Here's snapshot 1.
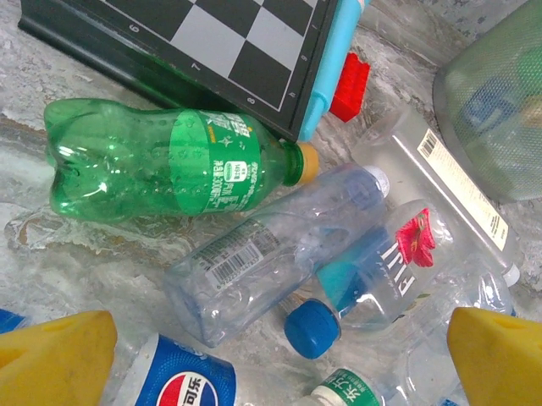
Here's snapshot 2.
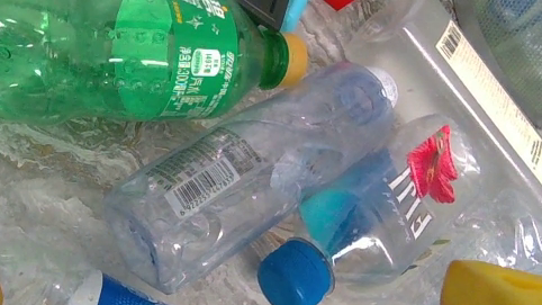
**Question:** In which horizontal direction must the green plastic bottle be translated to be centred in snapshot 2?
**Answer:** right

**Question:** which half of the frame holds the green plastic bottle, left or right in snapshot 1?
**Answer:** left

